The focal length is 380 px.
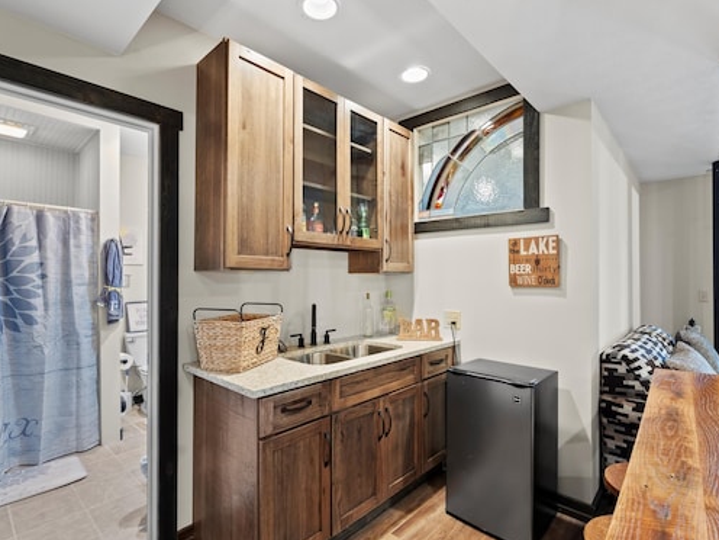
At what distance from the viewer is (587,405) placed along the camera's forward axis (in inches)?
85.4

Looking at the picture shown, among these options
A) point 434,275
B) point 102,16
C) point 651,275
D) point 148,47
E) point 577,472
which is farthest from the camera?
point 651,275

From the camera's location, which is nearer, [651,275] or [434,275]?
[434,275]

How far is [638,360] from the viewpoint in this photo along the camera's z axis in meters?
2.24

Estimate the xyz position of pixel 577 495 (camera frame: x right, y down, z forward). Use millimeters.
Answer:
(1225, 1271, 2201)

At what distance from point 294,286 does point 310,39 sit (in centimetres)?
141

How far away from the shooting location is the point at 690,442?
945mm

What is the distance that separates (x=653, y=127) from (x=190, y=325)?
3.13 meters

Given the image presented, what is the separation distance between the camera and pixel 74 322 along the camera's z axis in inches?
116

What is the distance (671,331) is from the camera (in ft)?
13.0

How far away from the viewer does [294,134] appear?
2072mm

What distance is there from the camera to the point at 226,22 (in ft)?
6.34

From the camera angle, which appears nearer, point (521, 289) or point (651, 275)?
point (521, 289)

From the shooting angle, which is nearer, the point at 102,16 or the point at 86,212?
the point at 102,16

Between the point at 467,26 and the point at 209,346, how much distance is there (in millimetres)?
1804

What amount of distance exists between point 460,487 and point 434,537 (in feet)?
0.96

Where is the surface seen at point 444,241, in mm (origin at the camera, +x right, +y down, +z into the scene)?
(610, -203, 2812)

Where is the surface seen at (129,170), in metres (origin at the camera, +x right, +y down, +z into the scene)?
(-2.53, -1.09, 4.14)

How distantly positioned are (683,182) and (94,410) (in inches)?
227

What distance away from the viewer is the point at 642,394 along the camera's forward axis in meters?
2.16

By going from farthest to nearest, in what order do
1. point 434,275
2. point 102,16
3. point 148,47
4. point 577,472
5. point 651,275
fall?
point 651,275 > point 434,275 > point 577,472 > point 148,47 > point 102,16

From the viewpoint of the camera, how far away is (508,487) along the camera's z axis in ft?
6.47

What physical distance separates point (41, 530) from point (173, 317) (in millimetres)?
1413
